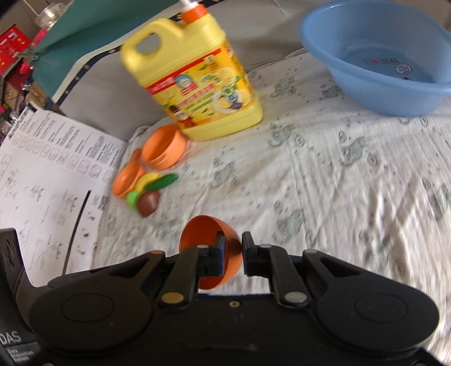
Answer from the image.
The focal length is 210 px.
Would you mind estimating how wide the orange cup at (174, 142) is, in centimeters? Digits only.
8.2
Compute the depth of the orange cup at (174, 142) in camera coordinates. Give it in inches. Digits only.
14.2
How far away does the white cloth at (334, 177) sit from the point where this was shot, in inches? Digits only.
9.0
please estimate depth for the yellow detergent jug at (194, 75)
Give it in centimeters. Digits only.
25.3
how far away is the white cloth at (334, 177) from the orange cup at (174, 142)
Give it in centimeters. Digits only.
27.0
